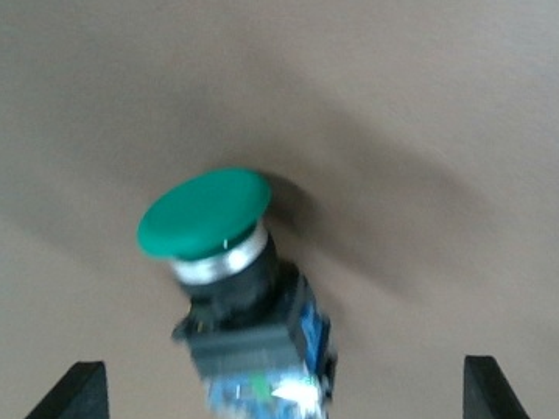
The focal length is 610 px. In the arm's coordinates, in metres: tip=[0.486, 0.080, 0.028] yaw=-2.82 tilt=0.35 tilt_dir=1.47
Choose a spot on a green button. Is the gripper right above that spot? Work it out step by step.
Green button: at (232, 302)
Where the gripper would land: (299, 335)
Offset right in the picture: about -0.018 m
Offset up in the picture: about 0.011 m
Picture right, in the arm's axes = (cos(yaw), sin(yaw)) = (cos(-2.82), sin(-2.82)) = (-0.949, -0.316)
Picture up, in the arm's axes = (-sin(yaw), cos(yaw)) = (0.316, -0.949)
Move = offset right * picture right + offset up * picture up = -0.018 * (-0.949, -0.316) + 0.011 * (0.316, -0.949) = (0.021, -0.005) m
Target = tip + move = (0.486, 0.080) + (0.021, -0.005) = (0.507, 0.075) m
Length of the move = sqrt(0.021^2 + (-0.005)^2) = 0.022 m
Lined up (within 0.02 m)? 0.022 >= 0.02, so no
